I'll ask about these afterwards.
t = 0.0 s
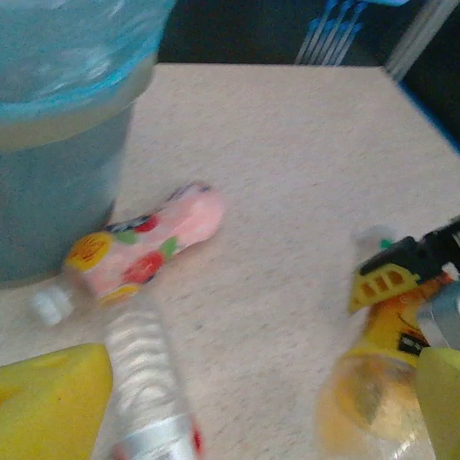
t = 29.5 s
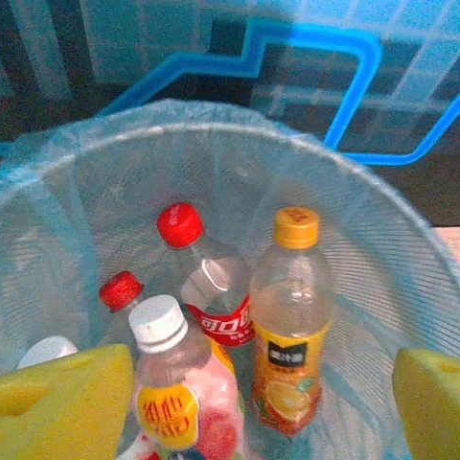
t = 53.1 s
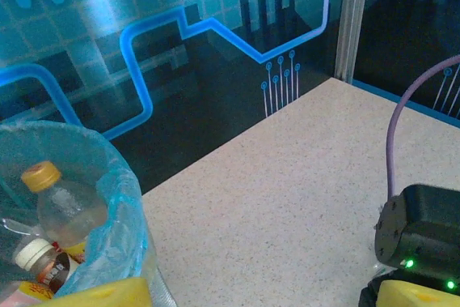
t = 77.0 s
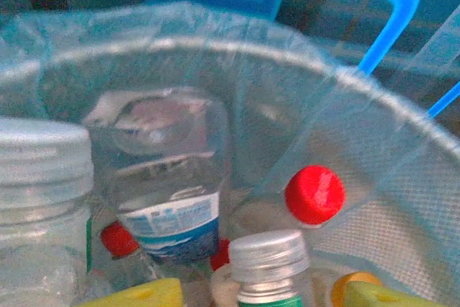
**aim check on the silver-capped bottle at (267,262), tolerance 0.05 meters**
Yes

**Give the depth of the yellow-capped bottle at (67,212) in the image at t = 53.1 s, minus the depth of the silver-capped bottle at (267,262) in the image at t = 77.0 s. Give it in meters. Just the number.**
0.18

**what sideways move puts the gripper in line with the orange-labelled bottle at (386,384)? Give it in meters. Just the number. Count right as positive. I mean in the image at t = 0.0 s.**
+0.07

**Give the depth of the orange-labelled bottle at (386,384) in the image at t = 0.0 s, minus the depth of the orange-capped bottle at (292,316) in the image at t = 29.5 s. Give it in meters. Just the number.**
-0.07

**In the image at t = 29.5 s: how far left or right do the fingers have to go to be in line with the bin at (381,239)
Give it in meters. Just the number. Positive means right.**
+0.07

